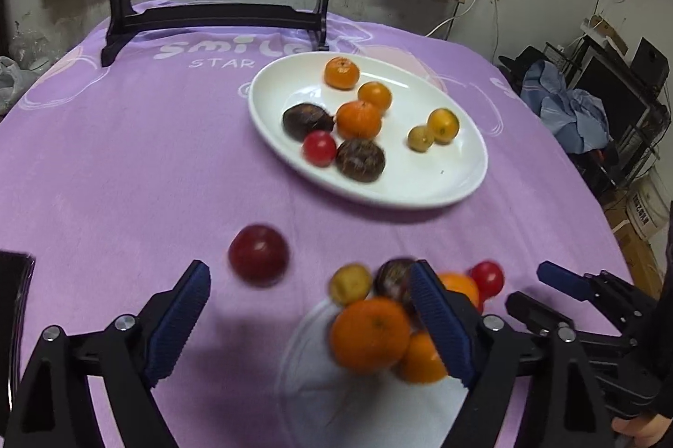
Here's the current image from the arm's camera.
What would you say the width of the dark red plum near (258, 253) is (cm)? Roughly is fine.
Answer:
4 centimetres.
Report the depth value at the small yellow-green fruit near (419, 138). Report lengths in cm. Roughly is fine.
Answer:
27 centimetres.
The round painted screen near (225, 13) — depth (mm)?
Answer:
380 millimetres.
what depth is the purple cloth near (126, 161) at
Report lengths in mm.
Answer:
218 millimetres.
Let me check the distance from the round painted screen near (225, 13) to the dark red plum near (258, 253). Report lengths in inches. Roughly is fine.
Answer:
16 inches.
